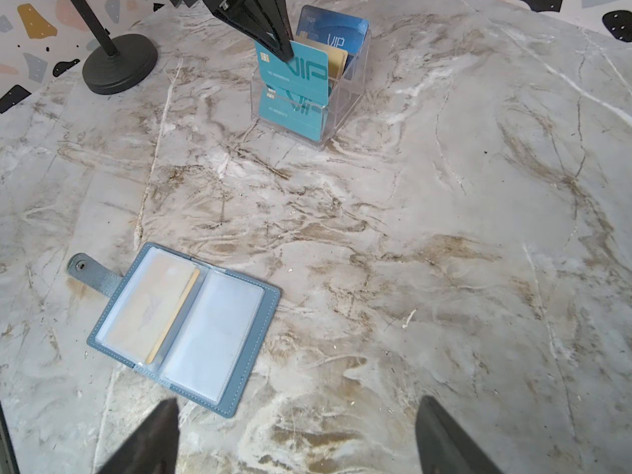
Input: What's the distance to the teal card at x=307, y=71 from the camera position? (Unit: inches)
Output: about 13.0 in
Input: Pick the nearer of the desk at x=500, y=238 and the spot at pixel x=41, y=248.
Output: the desk at x=500, y=238
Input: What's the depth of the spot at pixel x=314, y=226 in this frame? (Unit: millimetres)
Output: about 332 mm
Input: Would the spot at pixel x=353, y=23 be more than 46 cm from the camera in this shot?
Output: nope
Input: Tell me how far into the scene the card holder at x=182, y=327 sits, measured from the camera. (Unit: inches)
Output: about 11.5 in
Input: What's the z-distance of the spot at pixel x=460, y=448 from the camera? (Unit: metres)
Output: about 0.076 m
